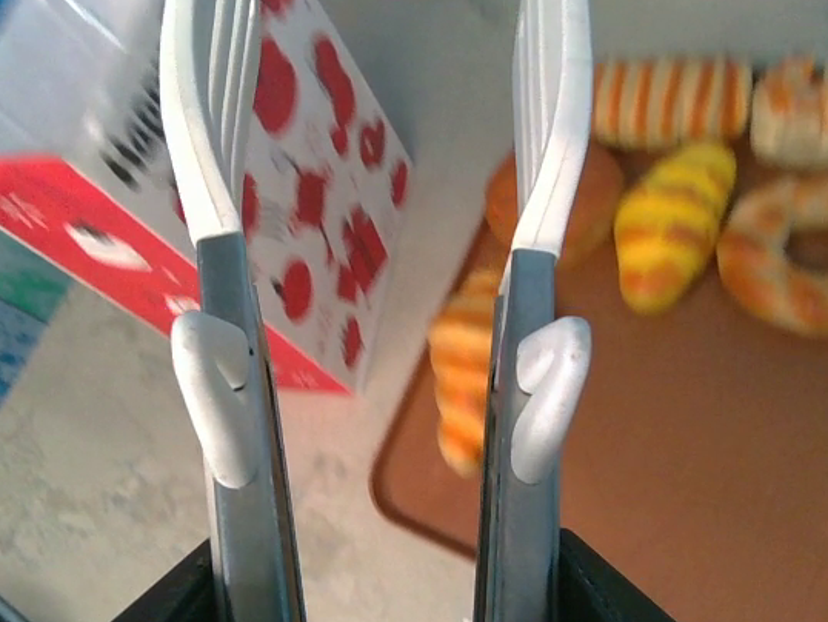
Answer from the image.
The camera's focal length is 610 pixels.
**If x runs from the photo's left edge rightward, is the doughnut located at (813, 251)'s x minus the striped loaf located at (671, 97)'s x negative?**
no

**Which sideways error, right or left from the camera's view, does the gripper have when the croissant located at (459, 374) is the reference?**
left

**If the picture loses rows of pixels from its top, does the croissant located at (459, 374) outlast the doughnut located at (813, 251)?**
yes

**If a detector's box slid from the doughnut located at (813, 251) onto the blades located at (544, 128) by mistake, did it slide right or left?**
left

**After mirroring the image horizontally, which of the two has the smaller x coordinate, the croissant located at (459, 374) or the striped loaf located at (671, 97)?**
the striped loaf

